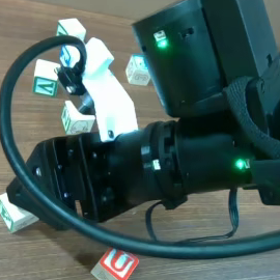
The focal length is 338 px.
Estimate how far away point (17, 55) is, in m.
0.449
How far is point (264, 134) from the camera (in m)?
0.177
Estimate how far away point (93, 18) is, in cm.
54.8
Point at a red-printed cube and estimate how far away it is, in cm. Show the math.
Position in the image: (116, 268)
Edges: (102, 256), (127, 277)
Span in the image = √((127 − 102)² + (277 − 256)²) = 33 px
True span ≈ 3.0 cm
Depth = focal length × true span ÷ span in the image = 338 × 3.0 ÷ 33 = 30.7 cm
